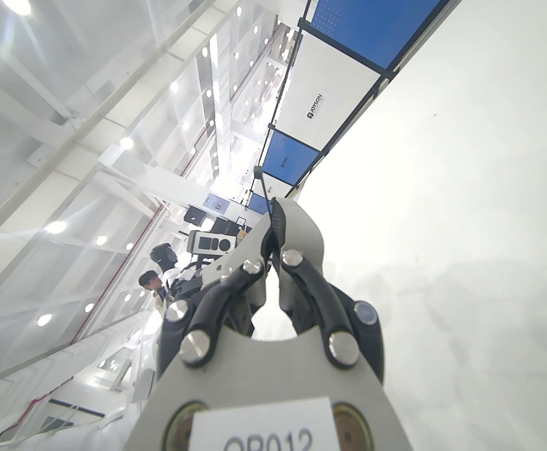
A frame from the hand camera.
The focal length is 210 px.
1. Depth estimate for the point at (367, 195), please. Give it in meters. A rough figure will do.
0.30
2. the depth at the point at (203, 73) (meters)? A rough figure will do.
6.77
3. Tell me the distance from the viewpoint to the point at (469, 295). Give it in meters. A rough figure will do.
0.12
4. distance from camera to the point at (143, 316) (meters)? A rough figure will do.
6.96
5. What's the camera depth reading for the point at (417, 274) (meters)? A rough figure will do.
0.16
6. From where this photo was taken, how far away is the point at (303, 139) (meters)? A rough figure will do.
3.17
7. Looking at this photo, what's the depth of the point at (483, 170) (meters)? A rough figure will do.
0.15
